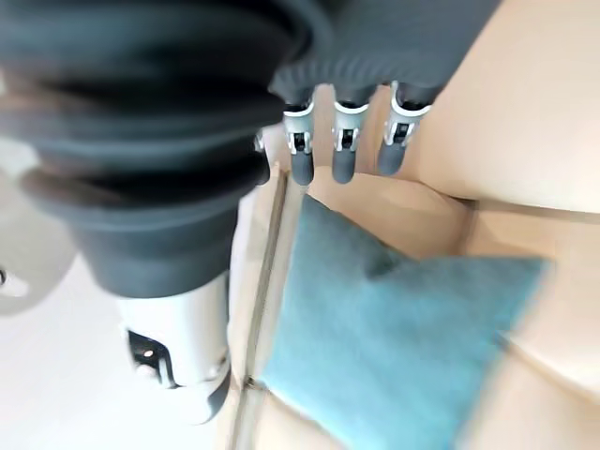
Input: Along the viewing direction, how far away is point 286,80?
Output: 7 cm
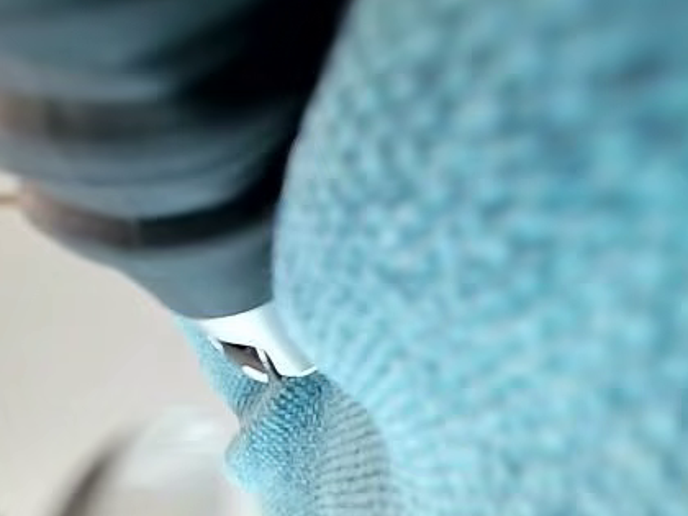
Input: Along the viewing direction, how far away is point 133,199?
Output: 6 cm
